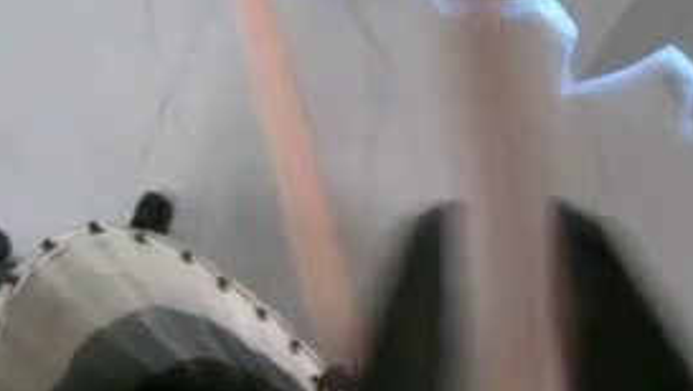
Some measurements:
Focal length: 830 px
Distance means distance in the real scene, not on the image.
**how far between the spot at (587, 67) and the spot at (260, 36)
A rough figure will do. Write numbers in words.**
four hundred forty-nine millimetres

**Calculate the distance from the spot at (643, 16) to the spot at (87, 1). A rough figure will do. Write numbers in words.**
seven hundred twenty-three millimetres

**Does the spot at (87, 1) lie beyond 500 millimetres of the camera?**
yes

